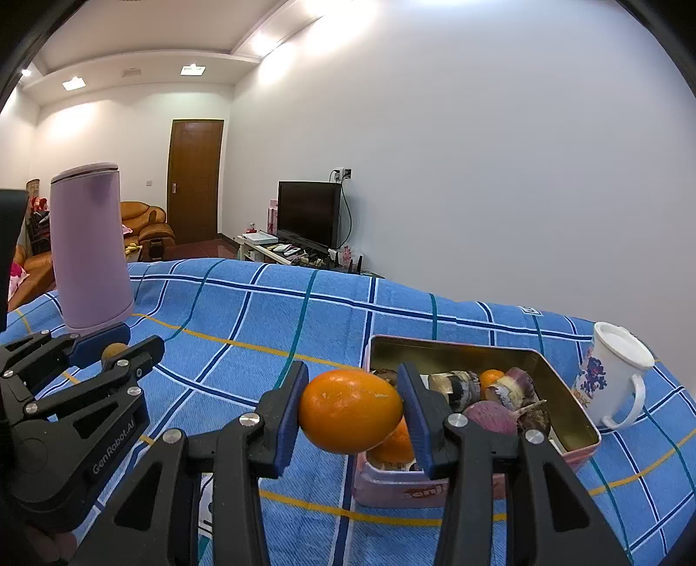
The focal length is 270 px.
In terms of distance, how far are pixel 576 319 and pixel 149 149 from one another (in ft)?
15.823

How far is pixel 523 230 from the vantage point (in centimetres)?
98.1

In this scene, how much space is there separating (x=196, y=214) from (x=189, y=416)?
4.541 meters

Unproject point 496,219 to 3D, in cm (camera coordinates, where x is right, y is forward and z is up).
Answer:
(67.9, 107.1, 37.3)

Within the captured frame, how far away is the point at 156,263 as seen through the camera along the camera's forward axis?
0.379m

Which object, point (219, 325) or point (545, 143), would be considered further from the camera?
point (545, 143)

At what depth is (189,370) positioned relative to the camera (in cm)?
23.3

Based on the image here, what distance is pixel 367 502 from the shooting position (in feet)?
0.438

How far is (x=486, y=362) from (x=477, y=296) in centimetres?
107.8

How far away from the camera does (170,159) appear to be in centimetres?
305.2

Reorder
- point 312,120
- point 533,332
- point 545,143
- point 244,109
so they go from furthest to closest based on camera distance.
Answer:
point 244,109
point 312,120
point 545,143
point 533,332

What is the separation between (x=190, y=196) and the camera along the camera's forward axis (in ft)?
11.613

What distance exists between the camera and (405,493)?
0.414 ft

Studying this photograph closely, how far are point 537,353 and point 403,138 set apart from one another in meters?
1.484

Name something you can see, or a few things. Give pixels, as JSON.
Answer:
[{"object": "white floral mug", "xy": [614, 374]}, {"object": "pink tin box", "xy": [579, 451]}]

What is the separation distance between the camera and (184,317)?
31.4 centimetres

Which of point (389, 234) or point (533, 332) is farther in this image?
point (389, 234)

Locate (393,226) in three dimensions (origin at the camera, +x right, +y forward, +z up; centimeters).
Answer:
(25.6, 152.6, 43.6)
